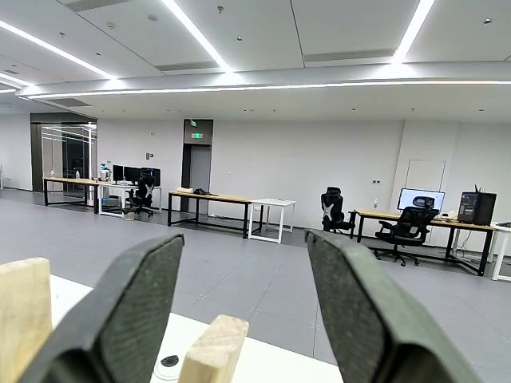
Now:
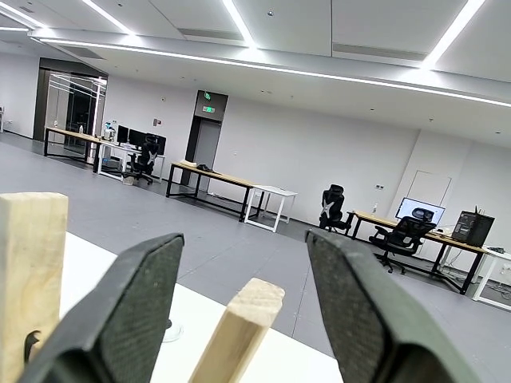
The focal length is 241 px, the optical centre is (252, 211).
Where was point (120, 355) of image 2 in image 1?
on the gripper
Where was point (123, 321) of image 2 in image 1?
on the gripper
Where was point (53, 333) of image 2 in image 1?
on the gripper
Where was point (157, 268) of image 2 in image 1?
on the gripper
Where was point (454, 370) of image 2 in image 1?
on the gripper
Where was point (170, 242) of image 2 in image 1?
on the gripper
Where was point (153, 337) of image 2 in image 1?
on the gripper
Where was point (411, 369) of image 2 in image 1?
on the gripper
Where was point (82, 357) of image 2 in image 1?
on the gripper
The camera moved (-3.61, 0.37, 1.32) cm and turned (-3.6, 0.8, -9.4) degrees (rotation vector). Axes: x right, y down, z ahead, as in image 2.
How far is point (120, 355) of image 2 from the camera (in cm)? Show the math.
Match in image 1: it moves with the camera, so can't triangulate
Estimated depth ~ 5.6 cm
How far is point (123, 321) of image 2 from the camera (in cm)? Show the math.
Match in image 1: it moves with the camera, so can't triangulate
Estimated depth ~ 5.8 cm
